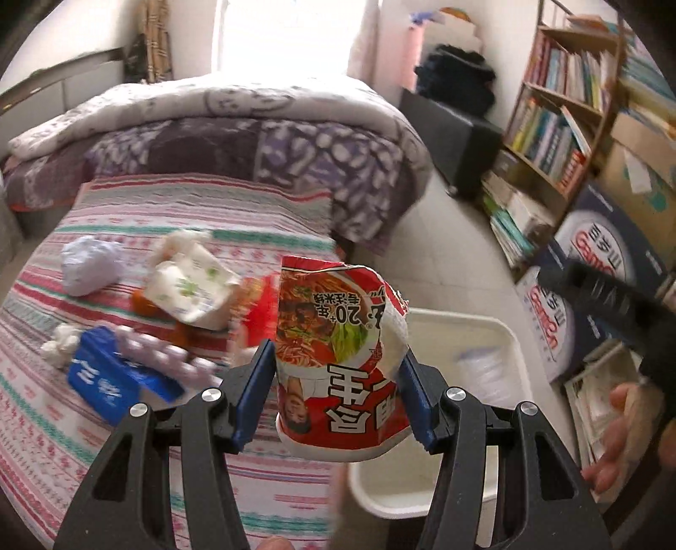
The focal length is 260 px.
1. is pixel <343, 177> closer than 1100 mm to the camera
Yes
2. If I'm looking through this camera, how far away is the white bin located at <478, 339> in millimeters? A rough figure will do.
Somewhere near 311 mm.
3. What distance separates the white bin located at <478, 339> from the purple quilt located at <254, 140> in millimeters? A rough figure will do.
They're about 507 mm apart.
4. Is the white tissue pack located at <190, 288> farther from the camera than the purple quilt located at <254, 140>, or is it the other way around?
the purple quilt
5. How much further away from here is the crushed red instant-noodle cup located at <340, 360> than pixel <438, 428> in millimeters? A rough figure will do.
That's about 29 mm.
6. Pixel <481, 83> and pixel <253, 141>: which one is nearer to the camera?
Going with pixel <253, 141>.
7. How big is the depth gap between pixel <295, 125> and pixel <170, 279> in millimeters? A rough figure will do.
Pixel <295, 125> is farther by 226 mm.
